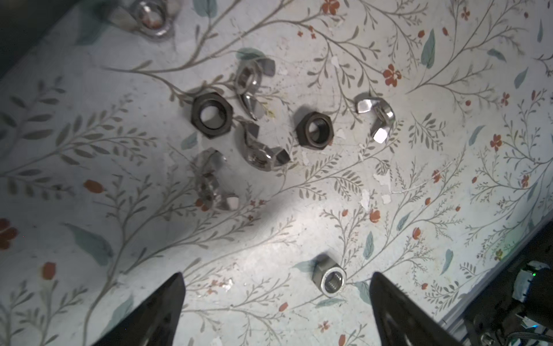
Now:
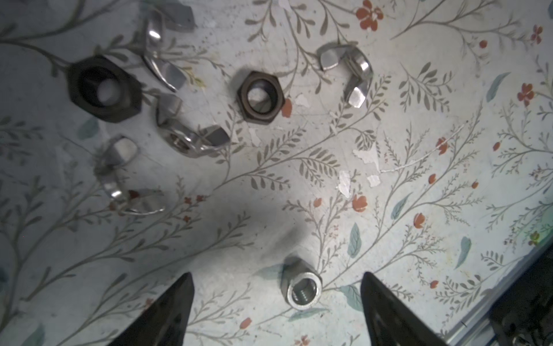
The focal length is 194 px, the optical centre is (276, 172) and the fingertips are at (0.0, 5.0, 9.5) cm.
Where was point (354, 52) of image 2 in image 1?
[383, 103]
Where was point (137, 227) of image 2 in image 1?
[213, 221]
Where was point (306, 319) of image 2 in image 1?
[328, 307]
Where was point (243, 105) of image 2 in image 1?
[305, 135]
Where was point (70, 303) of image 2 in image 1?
[156, 279]
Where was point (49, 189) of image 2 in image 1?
[154, 186]
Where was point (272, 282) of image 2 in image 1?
[306, 274]
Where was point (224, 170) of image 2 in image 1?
[281, 182]
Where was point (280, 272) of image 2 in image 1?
[312, 266]
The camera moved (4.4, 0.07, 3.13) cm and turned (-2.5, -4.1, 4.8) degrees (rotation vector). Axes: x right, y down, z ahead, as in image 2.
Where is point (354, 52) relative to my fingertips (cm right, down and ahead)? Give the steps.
Match in image 1: (383, 103)
Lens distortion: small
Corrected for the turn = (383, 103) rotated by (2.5, 4.1, -4.8) degrees = (397, 80)
Parallax in x = 397 - 354 = 43 px
Pixels from centre = 397 - 276 = 121 px
Depth = (focal length × move right - pixels from centre × move ahead) / parallax = (194 × 4.4 - 121 × 3.13) / 43 = (853.6 - 378.73) / 43 = 474.87 / 43 = 11.0 cm
Right of the camera ≈ 4.4 cm
Down from the camera ≈ -6.4 cm
Offset = (right, down, depth) - fingertips = (4.4, -6.4, 11.0) - (0.0, 5.0, 9.5) = (4.4, -11.4, 1.5) cm
Would closing now pinch that exact spot? no
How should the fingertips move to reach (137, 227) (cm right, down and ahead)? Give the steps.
Match in image 1: (213, 221)
Lens distortion: small
Corrected for the turn = (213, 221) rotated by (2.5, 4.1, -4.8) degrees = (232, 216)
Parallax in x = 232 - 137 = 95 px
Pixels from centre = 232 - 276 = -44 px
Depth = (focal length × move right - pixels from centre × move ahead) / parallax = (194 × 4.4 - (-44) × 3.13) / 95 = (853.6 - (-137.72)) / 95 = 991.32 / 95 = 10.4 cm
Right of the camera ≈ -7.5 cm
Down from the camera ≈ 2.7 cm
Offset = (right, down, depth) - fingertips = (-7.5, 2.7, 10.4) - (0.0, 5.0, 9.5) = (-7.5, -2.3, 0.9) cm
Would closing now pinch that exact spot? no
